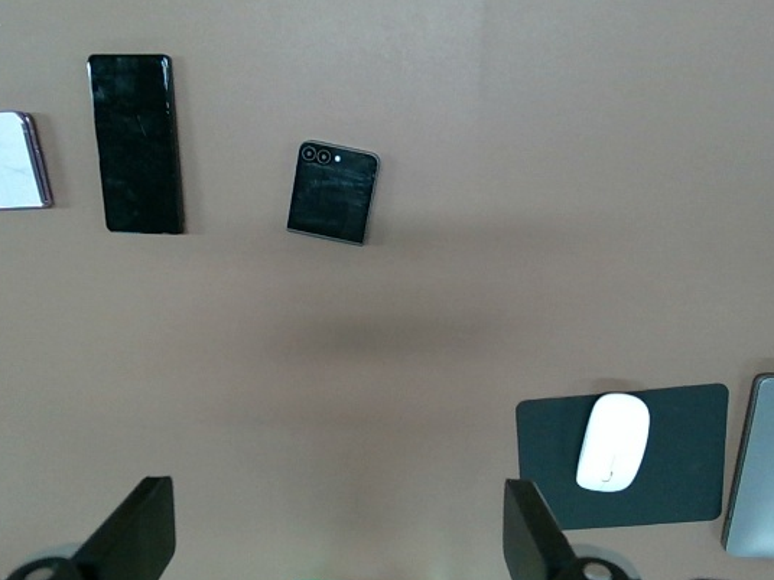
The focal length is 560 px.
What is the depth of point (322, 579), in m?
0.644
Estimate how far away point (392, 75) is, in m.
0.478
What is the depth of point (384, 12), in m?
0.464
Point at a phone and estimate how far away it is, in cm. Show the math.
Pixel: (132, 85)
Endpoints: (129, 55), (143, 232)
Apparent size = √((143 - 129)² + (232 - 55)²) = 178 px
True size ≈ 15.7 cm
Depth = focal length × true size / apparent size = 560 × 15.7 / 178 = 49.4 cm
